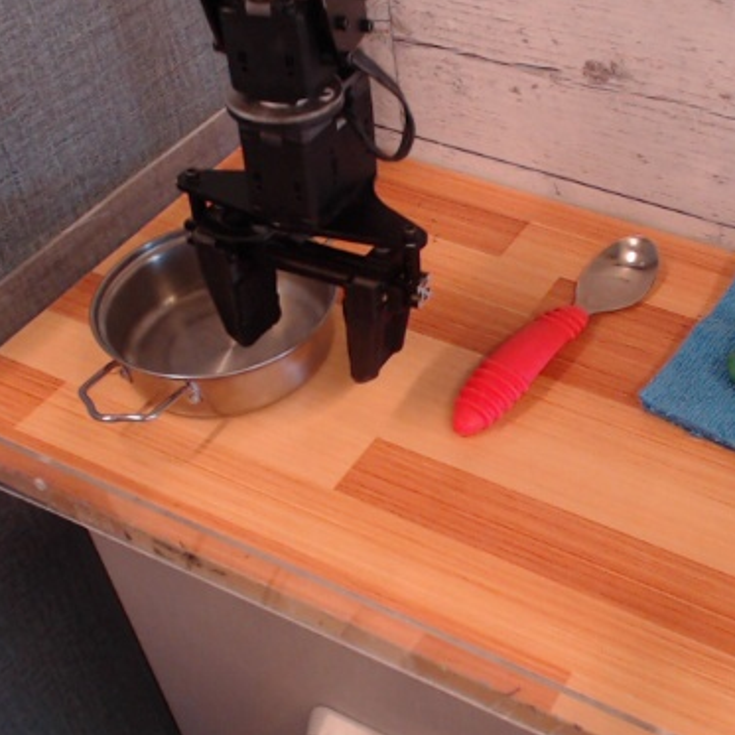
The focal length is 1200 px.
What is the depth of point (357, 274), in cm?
43.1
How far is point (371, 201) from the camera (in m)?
0.441
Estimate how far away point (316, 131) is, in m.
0.408
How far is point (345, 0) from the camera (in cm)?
39.3
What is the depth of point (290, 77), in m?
0.393
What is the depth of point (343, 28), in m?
0.395
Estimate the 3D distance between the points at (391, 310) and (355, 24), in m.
0.101
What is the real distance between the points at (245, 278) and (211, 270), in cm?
1.6
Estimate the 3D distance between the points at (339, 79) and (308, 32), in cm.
3.6
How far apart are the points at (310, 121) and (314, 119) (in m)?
0.002
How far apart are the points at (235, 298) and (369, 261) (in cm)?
6.5
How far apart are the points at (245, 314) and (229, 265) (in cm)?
2.6
